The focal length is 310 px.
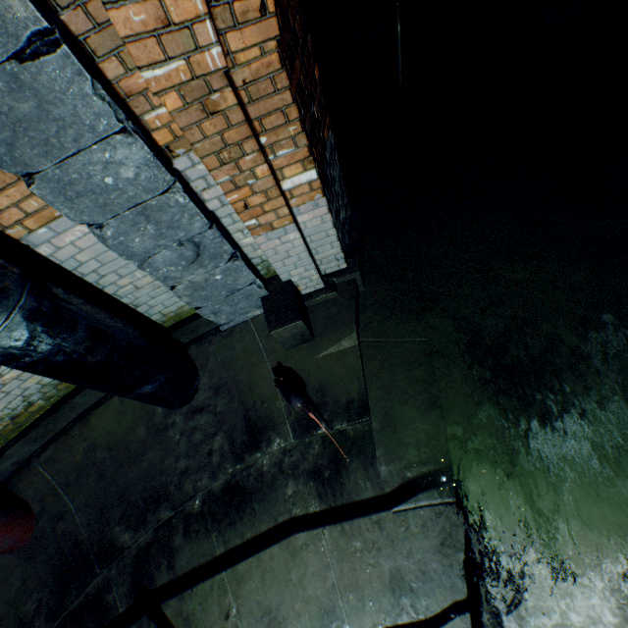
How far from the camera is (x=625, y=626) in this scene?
7.65 feet

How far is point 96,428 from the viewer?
3.37 m

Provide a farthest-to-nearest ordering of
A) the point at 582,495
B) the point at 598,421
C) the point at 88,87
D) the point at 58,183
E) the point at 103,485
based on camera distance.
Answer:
the point at 103,485, the point at 598,421, the point at 582,495, the point at 58,183, the point at 88,87

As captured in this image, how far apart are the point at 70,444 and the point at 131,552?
1.28m

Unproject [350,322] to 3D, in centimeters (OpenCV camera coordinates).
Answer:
(38, 9, 323)

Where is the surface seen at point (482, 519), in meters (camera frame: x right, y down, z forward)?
(1.45, 1.77, 2.70)

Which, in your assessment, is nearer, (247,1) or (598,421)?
(247,1)

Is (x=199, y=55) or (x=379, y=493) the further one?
(x=379, y=493)

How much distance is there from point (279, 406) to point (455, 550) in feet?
6.18

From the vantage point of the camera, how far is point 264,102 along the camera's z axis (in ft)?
6.10

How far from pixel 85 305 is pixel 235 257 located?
1.13 metres

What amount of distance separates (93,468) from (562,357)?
4.87m

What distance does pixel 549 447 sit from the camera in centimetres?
272

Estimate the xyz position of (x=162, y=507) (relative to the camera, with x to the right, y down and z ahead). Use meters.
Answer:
(-1.49, 1.90, 3.08)

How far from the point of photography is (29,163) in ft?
5.22

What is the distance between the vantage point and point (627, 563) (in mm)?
2396

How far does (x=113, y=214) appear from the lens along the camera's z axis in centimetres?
195

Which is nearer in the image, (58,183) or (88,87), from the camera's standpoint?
(88,87)

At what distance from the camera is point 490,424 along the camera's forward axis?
9.57ft

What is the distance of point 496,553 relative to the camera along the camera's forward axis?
2.63 m

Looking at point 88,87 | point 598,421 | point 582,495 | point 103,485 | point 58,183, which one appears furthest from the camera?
point 103,485

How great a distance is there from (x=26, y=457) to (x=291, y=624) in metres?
3.15

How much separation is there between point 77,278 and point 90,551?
2.71 metres
